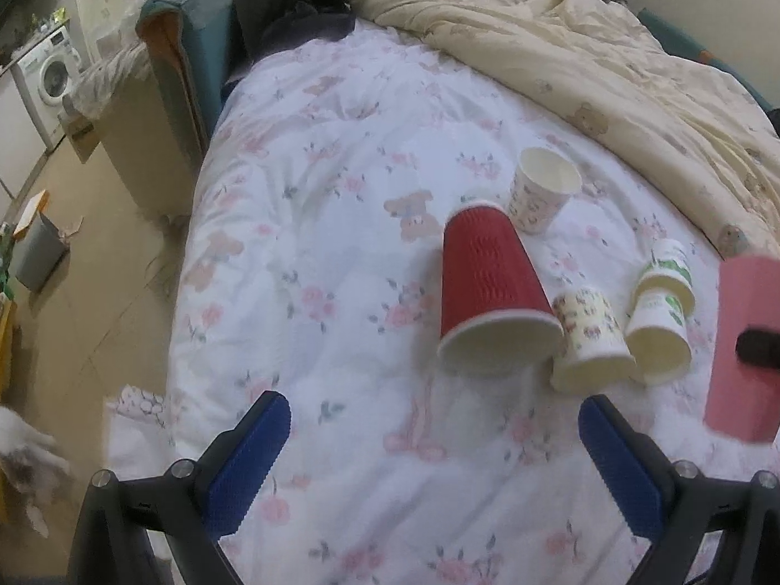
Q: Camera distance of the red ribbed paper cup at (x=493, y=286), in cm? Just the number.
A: 21.4
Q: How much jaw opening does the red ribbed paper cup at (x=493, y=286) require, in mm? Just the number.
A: 71
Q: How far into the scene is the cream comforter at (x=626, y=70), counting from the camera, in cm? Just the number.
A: 57.4
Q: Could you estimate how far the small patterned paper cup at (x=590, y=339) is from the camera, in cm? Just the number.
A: 22.9
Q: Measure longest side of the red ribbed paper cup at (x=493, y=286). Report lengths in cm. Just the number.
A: 13.0
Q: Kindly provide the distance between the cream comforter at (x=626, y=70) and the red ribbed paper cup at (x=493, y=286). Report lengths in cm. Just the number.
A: 76.1
